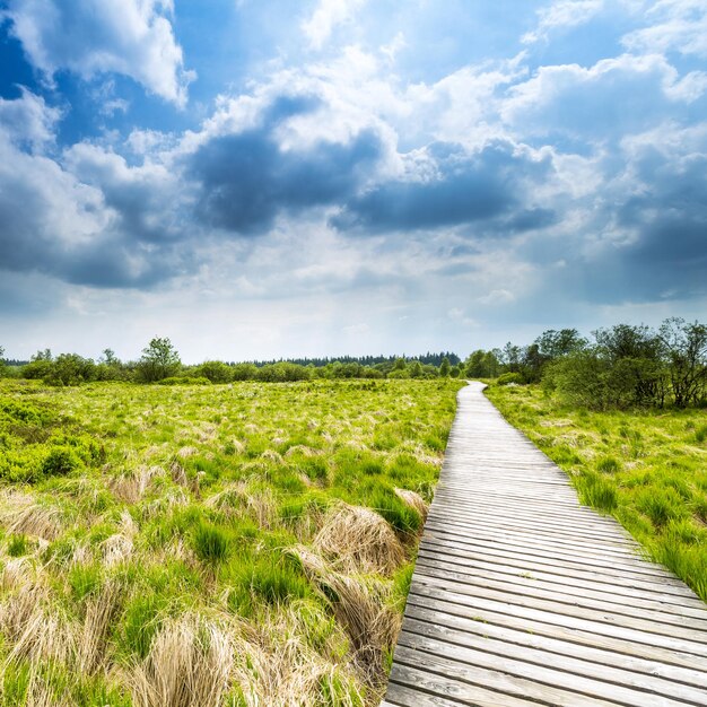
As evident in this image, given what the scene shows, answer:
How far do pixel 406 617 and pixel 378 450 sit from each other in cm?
643

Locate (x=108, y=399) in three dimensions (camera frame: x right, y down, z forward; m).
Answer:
(-16.16, 3.02, 22.78)

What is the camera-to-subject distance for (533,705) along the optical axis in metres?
2.33

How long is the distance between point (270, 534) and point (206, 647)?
1.93 meters

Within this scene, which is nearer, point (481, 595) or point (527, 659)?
point (527, 659)

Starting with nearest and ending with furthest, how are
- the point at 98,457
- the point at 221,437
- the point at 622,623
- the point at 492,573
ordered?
the point at 622,623 < the point at 492,573 < the point at 98,457 < the point at 221,437

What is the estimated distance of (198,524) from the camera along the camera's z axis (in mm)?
4707

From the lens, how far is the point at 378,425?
43.6ft

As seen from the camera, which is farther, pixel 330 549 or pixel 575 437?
pixel 575 437

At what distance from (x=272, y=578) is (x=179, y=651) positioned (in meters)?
1.12

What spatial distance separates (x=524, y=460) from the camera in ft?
28.9

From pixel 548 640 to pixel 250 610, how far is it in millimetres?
2625

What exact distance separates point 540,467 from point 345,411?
10.0 meters

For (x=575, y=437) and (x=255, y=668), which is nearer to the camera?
(x=255, y=668)

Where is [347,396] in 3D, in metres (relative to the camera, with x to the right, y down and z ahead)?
(-0.45, 3.16, 25.02)

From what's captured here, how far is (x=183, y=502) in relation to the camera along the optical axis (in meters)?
5.85

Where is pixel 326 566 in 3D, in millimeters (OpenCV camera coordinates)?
(-299, 2398, 3883)

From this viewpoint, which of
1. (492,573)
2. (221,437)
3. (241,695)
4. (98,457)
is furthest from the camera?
(221,437)

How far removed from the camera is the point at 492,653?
9.06ft

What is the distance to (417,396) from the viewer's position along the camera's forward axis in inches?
1021

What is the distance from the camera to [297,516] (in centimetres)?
521

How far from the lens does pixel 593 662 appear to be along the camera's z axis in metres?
2.65

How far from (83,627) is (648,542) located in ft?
20.4
